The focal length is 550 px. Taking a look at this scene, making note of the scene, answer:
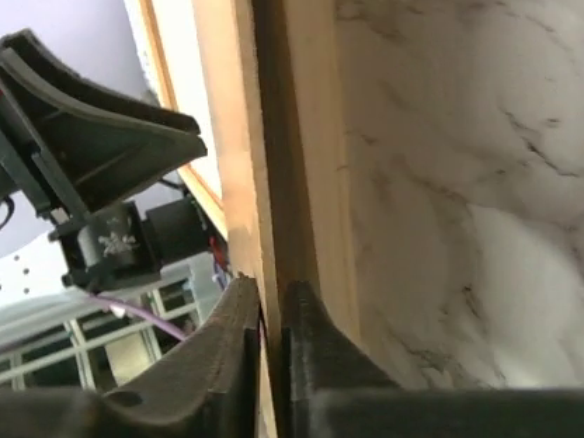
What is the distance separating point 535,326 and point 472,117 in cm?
6.6

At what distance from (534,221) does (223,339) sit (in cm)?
9.7

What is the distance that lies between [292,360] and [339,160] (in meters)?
0.161

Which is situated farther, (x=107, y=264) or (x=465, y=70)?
(x=107, y=264)

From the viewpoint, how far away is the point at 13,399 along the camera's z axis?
34 mm

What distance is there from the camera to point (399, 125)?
0.199 metres

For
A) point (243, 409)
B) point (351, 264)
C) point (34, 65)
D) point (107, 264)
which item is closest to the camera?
point (243, 409)

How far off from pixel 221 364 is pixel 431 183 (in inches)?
4.95

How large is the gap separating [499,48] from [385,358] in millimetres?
183

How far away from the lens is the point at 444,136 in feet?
0.578

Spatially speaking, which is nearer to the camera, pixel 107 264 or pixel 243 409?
pixel 243 409

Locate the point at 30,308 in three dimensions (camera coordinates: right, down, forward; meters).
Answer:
(-0.247, 0.084, 0.523)

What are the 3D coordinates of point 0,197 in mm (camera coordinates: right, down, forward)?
(-172, -13, 327)

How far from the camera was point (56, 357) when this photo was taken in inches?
107.01

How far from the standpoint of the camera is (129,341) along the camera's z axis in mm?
2823

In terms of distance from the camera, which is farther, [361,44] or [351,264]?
[351,264]

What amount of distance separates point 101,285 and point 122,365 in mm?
2447

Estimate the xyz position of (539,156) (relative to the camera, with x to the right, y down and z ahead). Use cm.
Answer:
(6.4, -1.6, 14.1)

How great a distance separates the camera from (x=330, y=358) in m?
0.089

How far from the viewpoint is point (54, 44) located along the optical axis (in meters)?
0.713

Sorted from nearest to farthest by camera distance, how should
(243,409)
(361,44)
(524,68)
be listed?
(243,409)
(524,68)
(361,44)

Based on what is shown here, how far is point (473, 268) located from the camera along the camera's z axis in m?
0.185

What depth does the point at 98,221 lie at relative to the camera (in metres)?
0.532
